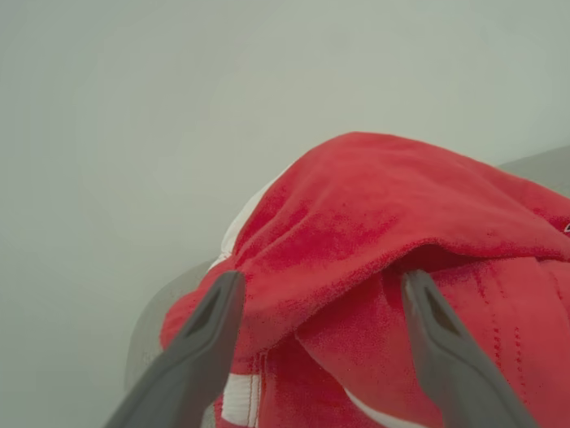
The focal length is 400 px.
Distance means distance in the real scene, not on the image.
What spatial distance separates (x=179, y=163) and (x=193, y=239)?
0.087 metres

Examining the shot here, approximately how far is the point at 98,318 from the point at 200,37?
327 millimetres

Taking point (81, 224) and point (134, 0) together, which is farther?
point (81, 224)

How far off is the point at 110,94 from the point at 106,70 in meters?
0.020

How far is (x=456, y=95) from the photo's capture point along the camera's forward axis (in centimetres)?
46.7

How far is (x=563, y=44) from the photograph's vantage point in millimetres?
469

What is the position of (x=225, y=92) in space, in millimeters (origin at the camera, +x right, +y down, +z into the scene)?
(-55, -114, 409)

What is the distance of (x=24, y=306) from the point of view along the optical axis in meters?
0.453

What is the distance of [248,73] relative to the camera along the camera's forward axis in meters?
0.407

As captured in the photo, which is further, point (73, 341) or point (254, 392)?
point (73, 341)

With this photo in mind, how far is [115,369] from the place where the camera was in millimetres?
522

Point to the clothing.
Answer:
(388, 209)

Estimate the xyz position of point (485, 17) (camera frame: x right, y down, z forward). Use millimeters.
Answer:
(216, -213, 433)

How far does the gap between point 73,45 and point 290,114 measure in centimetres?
19.4

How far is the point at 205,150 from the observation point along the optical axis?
42.9cm

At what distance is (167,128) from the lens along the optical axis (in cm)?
41.1

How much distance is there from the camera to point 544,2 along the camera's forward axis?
1.440 feet

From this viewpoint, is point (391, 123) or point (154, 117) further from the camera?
point (391, 123)
